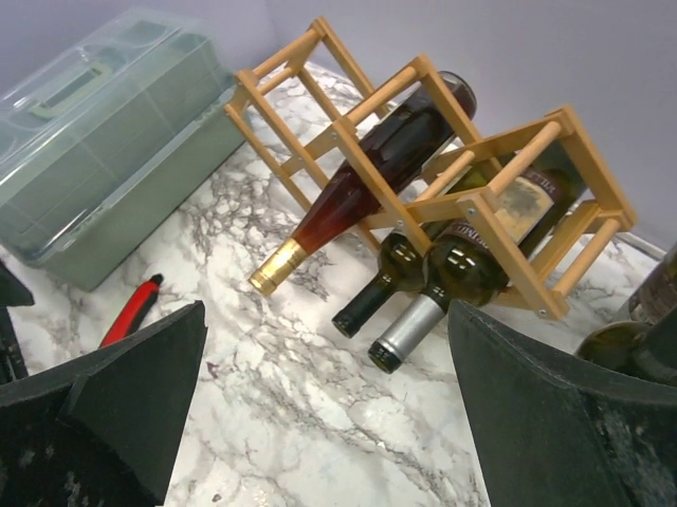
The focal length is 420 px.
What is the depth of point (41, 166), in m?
0.503
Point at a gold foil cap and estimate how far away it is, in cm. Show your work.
Pixel: (267, 279)
Endpoints: (256, 288), (299, 245)
Size in pixels = sqrt((299 - 256)^2 + (288 - 245)^2) = 61 px
Physical size: about 6.2 cm
Distance from the camera = focal length * physical size / size in pixels = 420 * 6.2 / 61 = 42.7 cm
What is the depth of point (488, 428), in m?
0.109
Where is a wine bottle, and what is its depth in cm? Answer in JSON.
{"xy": [636, 349], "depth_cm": 24.3}
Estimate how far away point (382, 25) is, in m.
0.651
